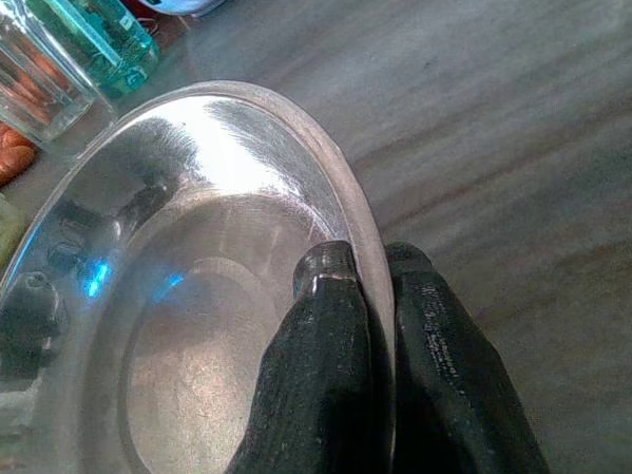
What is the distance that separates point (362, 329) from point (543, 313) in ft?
0.171

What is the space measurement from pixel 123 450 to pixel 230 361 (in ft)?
0.183

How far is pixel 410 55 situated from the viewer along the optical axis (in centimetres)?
17.8

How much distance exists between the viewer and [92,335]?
17.1 centimetres

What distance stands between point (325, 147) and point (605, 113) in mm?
80

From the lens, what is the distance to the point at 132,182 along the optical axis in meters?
0.161

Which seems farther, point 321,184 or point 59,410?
point 59,410

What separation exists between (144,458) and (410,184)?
4.88 inches

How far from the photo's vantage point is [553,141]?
0.385 ft

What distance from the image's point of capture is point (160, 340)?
0.516 ft

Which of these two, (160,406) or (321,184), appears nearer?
(321,184)

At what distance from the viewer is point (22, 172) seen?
385 millimetres

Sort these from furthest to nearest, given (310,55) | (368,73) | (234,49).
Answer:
(234,49) → (310,55) → (368,73)

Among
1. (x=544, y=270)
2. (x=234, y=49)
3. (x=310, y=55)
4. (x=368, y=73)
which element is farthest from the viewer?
(x=234, y=49)

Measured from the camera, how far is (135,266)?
0.172 metres

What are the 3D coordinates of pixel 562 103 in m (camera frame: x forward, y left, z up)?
(0.123, -0.072, 0.039)

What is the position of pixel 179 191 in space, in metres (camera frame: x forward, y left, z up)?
(0.162, 0.051, 0.017)

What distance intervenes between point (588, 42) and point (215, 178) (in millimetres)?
130

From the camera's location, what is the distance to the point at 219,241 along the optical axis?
0.153 m

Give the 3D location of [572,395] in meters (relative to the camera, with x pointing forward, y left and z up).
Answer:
(0.084, -0.051, -0.032)

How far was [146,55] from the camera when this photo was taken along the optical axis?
36.3 centimetres

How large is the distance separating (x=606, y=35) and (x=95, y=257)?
0.196 meters

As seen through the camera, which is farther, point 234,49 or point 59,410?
point 234,49
